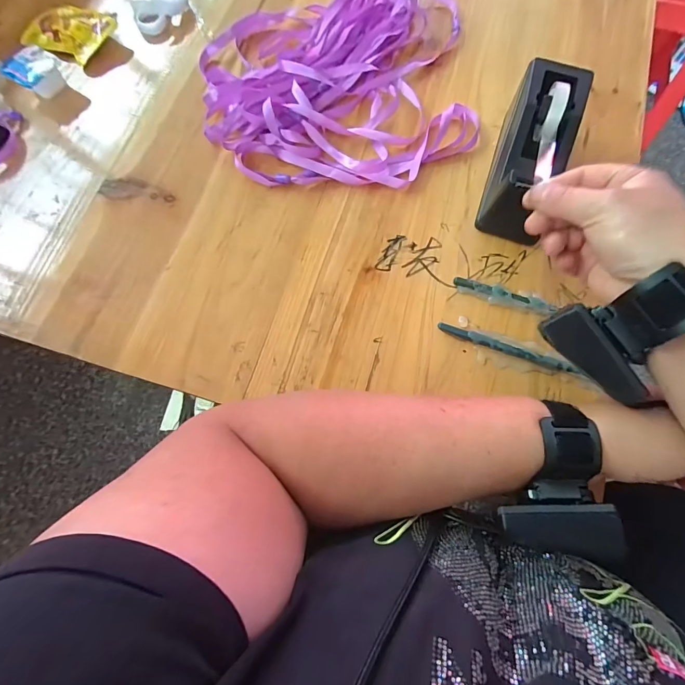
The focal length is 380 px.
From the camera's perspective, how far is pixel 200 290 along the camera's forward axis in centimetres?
34.9

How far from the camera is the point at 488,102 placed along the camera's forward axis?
0.396 meters

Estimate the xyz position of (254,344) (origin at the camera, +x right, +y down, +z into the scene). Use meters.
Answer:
(-0.075, 0.001, 0.334)

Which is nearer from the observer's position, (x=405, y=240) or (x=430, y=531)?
(x=430, y=531)

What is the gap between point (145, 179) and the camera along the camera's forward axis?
0.389 meters

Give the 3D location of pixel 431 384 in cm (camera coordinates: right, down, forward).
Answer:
(7.6, 3.5, 31.5)

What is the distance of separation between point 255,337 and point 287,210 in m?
0.132

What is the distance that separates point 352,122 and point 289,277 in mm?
190

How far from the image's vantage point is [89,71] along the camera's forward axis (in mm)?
431

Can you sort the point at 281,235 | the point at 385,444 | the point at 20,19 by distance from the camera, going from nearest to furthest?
the point at 385,444 → the point at 281,235 → the point at 20,19

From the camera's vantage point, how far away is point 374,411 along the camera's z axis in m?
0.246

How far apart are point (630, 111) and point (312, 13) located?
37.3 centimetres

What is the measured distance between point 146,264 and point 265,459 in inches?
9.20

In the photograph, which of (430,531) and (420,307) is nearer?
(430,531)

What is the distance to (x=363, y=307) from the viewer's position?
1.108 feet

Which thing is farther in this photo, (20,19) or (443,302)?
(20,19)

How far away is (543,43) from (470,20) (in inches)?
3.58

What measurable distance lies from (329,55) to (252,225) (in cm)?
20.8

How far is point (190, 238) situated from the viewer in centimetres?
36.5

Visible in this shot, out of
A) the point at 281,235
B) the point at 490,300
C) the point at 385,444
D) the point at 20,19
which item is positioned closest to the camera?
the point at 385,444

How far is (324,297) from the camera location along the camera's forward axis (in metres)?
0.342

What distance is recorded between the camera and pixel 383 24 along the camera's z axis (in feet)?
1.335

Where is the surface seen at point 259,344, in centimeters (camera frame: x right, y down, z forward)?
(-7.2, 0.1, 33.4)
